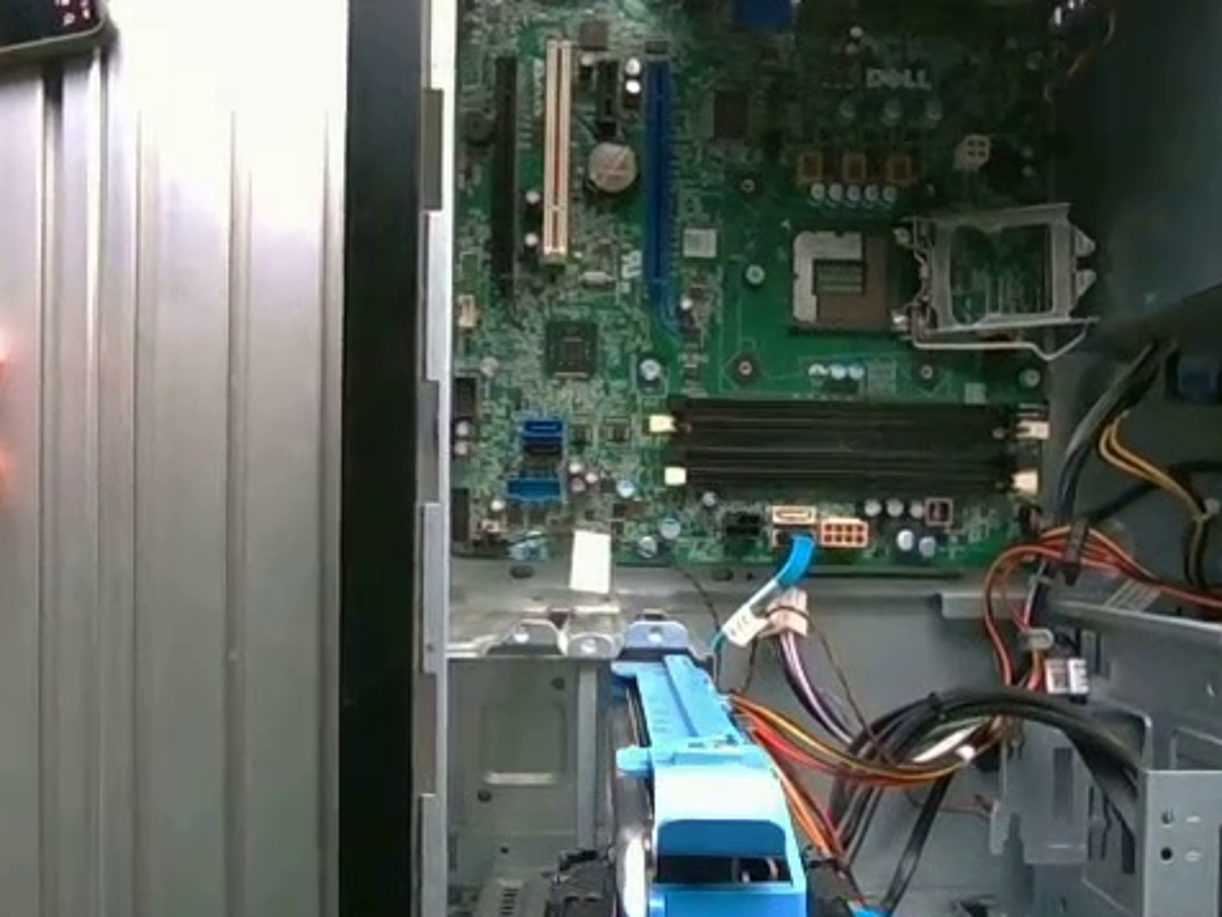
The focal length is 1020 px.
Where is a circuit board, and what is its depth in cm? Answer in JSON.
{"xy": [697, 199], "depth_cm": 41.5}
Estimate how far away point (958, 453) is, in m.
0.41
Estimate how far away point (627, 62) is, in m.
0.41
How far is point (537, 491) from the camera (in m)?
0.41
